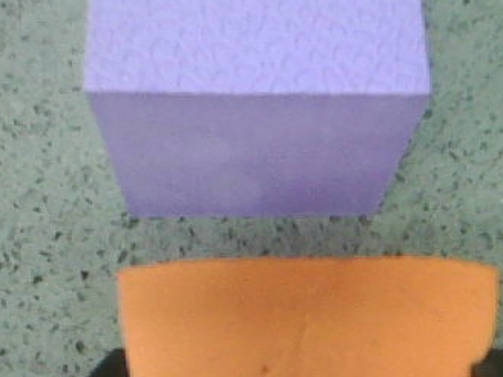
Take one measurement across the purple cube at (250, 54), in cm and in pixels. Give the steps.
Real size ≈ 5.9 cm
Endpoints: (86, 54), (425, 54)
Apparent size = 425 − 86 = 339 px
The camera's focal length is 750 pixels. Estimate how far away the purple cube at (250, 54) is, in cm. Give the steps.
Depth = focal length × real size / apparent size = 750 × 5.9 / 339 = 13.1 cm
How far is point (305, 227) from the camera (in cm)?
18.4
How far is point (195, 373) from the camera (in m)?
0.106
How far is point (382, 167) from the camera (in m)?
0.160
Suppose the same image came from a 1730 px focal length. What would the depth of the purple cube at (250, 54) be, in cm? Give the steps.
Depth = focal length × real size / apparent size = 1730 × 5.9 / 339 = 30.1 cm
